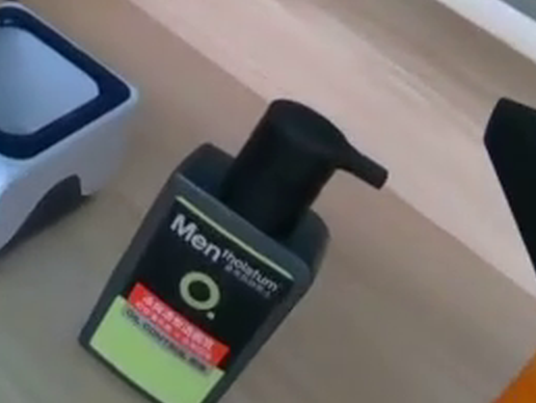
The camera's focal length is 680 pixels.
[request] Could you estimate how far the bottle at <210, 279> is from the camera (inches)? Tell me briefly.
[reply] About 9.6 inches from the camera.
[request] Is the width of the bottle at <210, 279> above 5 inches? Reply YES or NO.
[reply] NO
